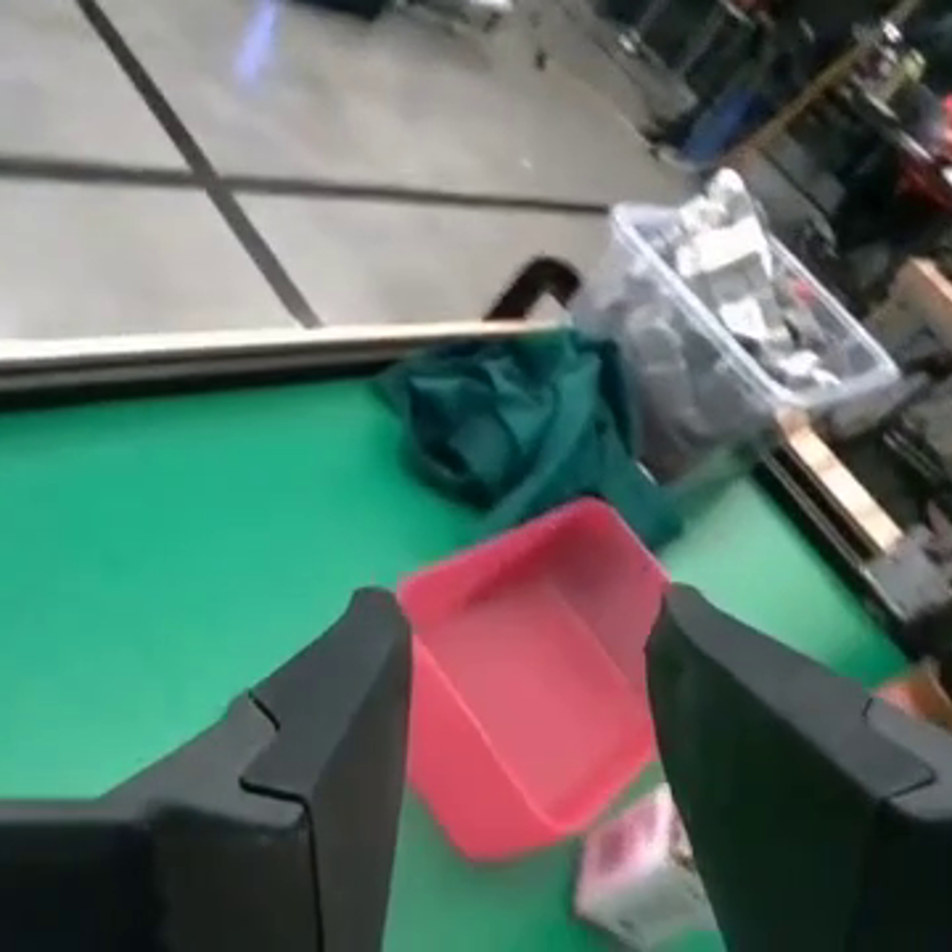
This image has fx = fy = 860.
Measure how far the teal cloth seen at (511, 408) is from the gripper's fingertips. A rough figure will do.
=> approx. 42 cm
